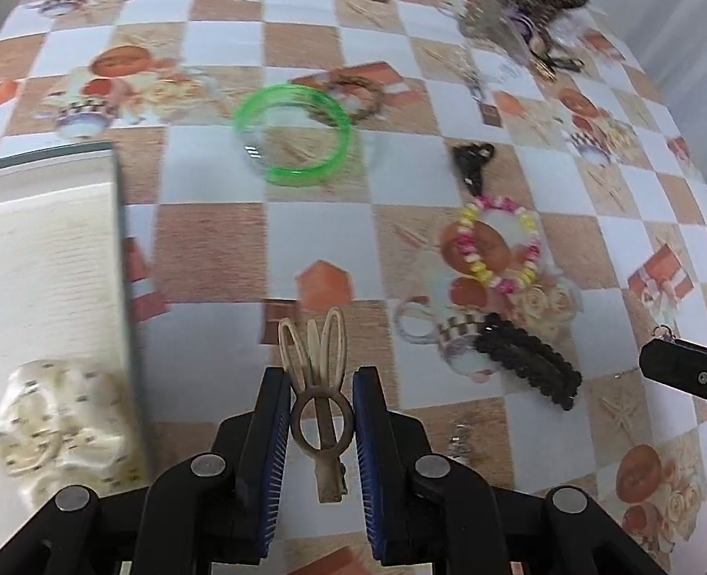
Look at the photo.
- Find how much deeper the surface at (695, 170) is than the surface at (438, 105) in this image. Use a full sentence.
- Compared with the surface at (438, 105), the surface at (695, 170) is farther from the lens by 8.7 centimetres.
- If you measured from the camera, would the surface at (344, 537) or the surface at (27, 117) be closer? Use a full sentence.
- When the surface at (344, 537) and the surface at (27, 117) are compared by distance to the camera, the closer is the surface at (344, 537).
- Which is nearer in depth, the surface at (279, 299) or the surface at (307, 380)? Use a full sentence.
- Comparing how far the surface at (279, 299) and the surface at (307, 380) are from the camera, the nearer is the surface at (307, 380).
